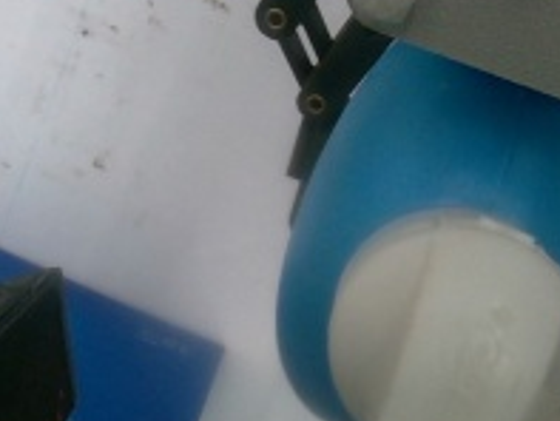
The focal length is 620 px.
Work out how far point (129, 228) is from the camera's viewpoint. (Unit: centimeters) roughly 38.4 centimeters
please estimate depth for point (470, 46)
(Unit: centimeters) roughly 9.0 centimeters
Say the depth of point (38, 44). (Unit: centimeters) roughly 36.8 centimeters
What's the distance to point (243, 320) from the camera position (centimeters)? roughly 39.1 centimeters
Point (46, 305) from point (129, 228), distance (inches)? roughly 11.8 inches
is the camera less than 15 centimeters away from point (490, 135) yes
